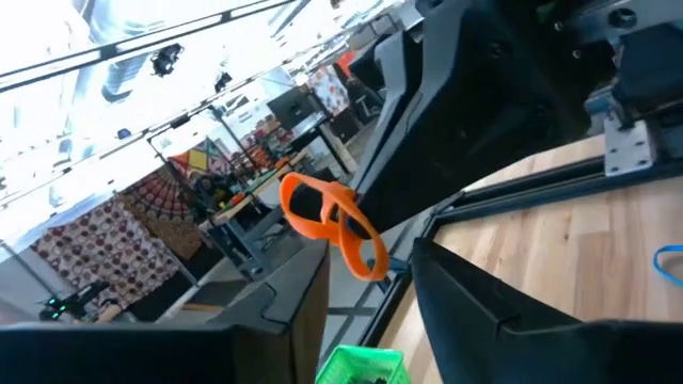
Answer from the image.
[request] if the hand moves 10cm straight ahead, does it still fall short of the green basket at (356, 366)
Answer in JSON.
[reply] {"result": true}
